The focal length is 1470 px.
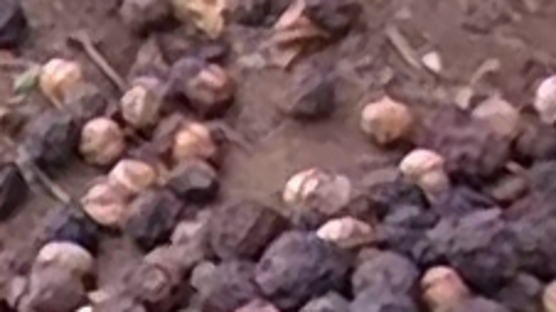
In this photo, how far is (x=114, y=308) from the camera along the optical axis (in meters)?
0.915

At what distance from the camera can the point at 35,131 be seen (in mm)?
1118

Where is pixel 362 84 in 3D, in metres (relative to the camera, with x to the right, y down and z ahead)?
(0.068, -0.058, 1.202)

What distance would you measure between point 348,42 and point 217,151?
210mm

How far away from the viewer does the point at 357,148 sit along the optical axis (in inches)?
45.05

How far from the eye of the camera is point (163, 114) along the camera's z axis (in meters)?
1.138

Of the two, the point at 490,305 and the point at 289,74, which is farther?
the point at 289,74

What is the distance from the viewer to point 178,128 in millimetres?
1126

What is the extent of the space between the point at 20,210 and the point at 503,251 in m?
0.379

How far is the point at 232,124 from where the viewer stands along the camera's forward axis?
118.7 cm

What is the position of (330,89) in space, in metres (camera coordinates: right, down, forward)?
(0.042, -0.053, 1.184)

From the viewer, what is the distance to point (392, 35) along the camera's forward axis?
1281 millimetres

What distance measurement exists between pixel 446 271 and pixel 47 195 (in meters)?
0.342

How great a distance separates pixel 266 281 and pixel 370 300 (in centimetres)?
8.2

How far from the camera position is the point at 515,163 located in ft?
3.665

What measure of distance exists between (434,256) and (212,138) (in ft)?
0.850

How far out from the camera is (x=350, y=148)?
114.5 cm

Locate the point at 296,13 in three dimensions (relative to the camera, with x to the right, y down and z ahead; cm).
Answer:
(1.5, -12.1, 125.2)

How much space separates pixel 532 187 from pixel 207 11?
0.347 m
